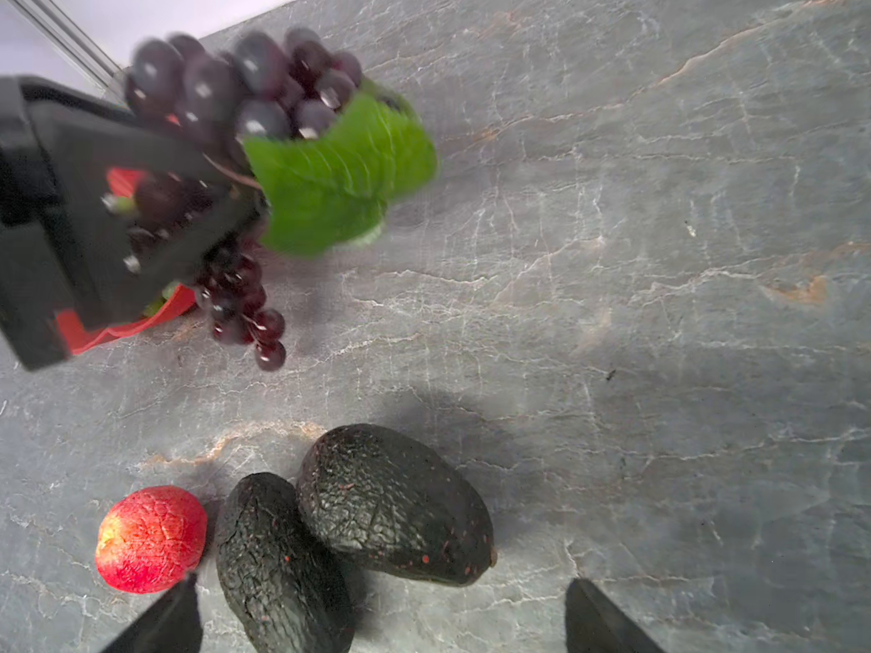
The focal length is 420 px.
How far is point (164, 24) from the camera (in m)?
0.571
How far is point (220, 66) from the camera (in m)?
0.144
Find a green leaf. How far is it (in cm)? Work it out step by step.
Location: (330, 181)
Edges: (269, 204), (424, 130)
Apparent size = sqrt((424 - 269)**2 + (204 - 130)**2) = 172 px
Physical size ~ 6.2 cm
Depth = focal length * physical size / apparent size = 420 * 6.2 / 172 = 15.1 cm
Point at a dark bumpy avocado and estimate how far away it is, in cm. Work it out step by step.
Location: (389, 506)
Edges: (303, 460), (493, 556)
Apparent size = sqrt((493 - 303)**2 + (556 - 460)**2) = 213 px
Physical size ~ 8.7 cm
Depth = focal length * physical size / apparent size = 420 * 8.7 / 213 = 17.2 cm
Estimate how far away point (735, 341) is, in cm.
17.6
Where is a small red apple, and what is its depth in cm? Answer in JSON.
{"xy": [154, 529], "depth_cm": 23.3}
